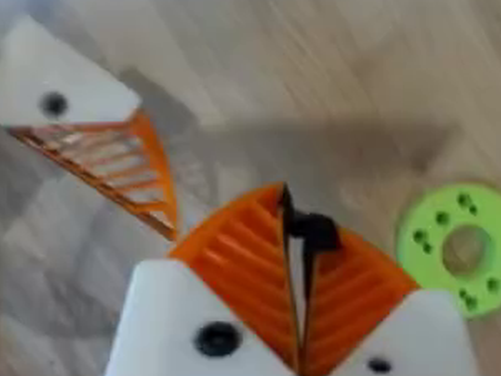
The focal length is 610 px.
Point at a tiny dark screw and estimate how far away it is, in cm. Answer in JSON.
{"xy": [218, 338], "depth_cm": 14.3}
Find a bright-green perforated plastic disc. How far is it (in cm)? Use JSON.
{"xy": [466, 203], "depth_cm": 40.8}
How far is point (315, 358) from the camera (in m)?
0.152
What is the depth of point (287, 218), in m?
0.185
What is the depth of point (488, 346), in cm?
43.5
